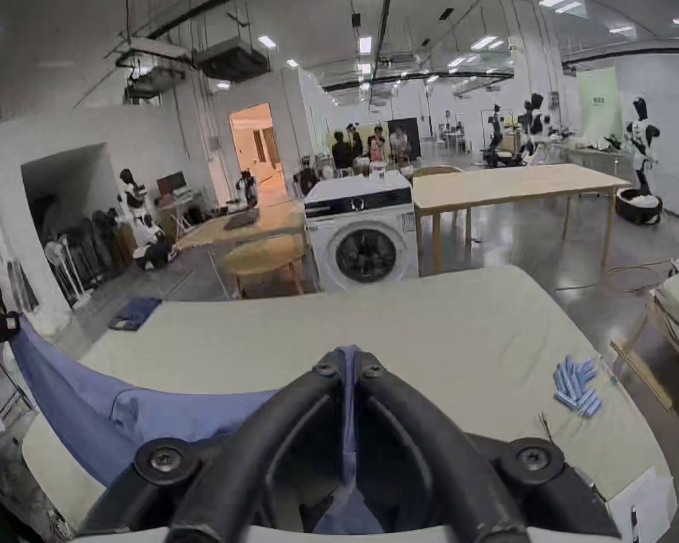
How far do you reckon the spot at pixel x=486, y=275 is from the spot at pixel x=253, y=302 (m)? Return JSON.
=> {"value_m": 0.97}
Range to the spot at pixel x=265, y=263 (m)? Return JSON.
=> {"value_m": 1.76}
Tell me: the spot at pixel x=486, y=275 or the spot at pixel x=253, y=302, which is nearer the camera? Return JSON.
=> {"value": "spot at pixel x=486, y=275"}
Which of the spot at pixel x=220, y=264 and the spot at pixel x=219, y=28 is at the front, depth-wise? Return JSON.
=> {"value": "spot at pixel x=220, y=264"}
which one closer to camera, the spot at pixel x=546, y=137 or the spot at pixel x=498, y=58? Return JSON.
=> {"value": "spot at pixel x=546, y=137"}
